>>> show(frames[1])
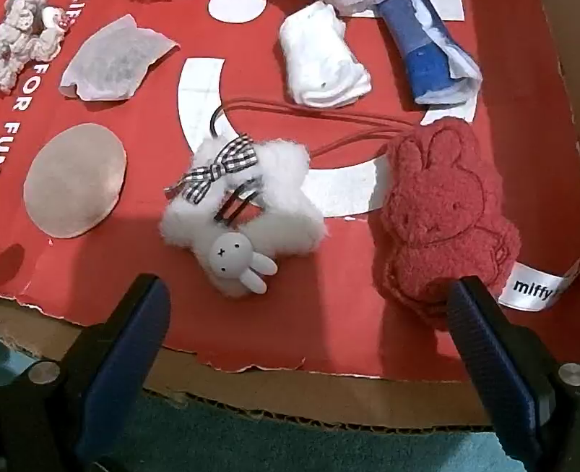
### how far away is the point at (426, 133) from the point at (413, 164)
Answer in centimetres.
1.4 centimetres

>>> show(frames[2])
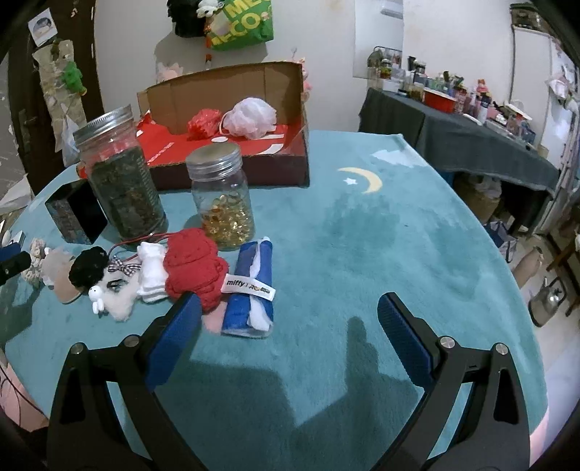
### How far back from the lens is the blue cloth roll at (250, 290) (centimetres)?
12.6 centimetres

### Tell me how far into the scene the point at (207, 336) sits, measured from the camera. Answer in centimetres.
12.1 centimetres

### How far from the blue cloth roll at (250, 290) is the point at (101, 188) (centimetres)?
14.3 centimetres

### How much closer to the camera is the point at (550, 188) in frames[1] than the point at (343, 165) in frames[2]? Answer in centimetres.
15.2 centimetres

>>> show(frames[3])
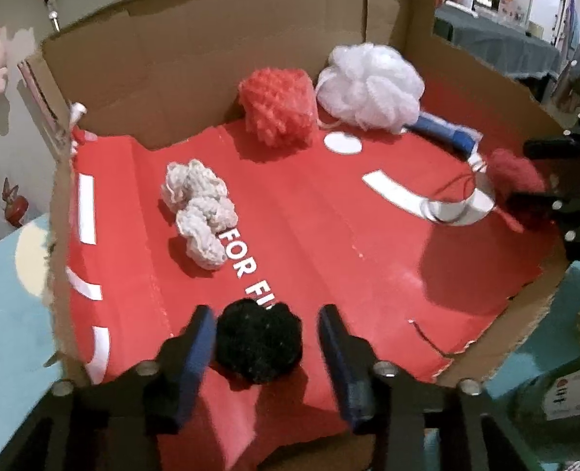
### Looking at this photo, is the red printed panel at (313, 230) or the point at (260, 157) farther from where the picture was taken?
The point at (260, 157)

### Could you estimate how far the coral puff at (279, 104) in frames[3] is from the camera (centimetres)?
19.0 centimetres

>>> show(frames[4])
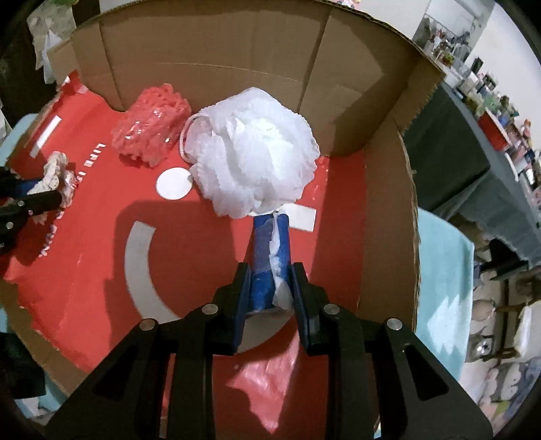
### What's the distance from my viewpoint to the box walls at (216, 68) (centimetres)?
13.3 centimetres

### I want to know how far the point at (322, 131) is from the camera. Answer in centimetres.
16.6 centimetres

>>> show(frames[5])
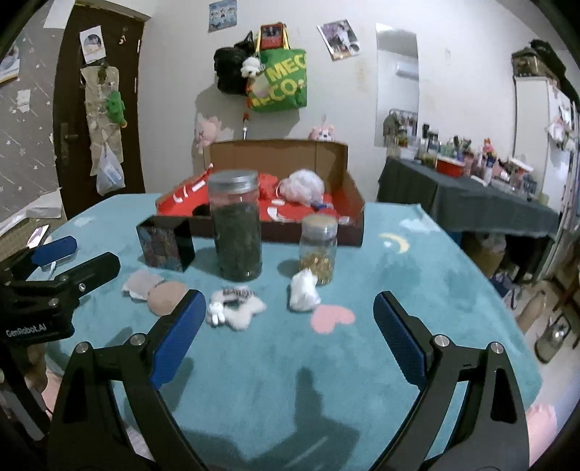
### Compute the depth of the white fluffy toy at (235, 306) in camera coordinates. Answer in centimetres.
21.3 centimetres

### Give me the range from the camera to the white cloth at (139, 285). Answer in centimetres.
22.3 centimetres

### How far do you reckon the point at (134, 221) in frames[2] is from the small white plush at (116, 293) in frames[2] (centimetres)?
6.4 centimetres

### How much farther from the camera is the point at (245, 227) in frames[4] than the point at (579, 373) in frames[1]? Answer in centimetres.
8.2 centimetres

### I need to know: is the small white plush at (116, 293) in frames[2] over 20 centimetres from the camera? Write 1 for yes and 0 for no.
0

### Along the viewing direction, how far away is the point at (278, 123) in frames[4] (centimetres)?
11.3 centimetres

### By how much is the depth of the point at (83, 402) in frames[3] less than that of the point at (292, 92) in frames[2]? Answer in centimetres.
32.1 centimetres

